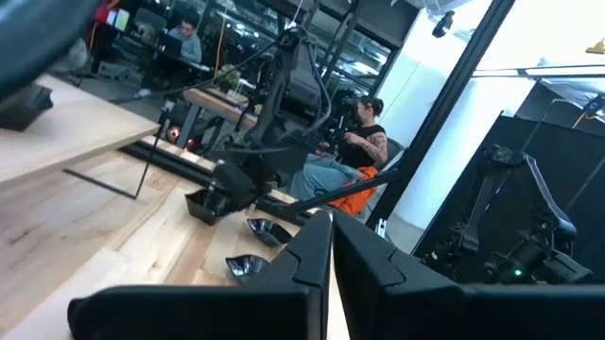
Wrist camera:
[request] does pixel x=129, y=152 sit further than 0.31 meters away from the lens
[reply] Yes.
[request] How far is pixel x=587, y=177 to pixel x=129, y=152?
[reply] 2.33 meters.
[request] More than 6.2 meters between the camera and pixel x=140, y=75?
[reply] No.
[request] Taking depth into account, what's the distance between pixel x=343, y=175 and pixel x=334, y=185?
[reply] 0.12 meters.
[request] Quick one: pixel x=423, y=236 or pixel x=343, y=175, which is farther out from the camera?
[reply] Pixel x=423, y=236.
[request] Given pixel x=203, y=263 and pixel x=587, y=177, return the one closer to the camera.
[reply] Pixel x=203, y=263.
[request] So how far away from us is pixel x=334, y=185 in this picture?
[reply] 2.39 meters.
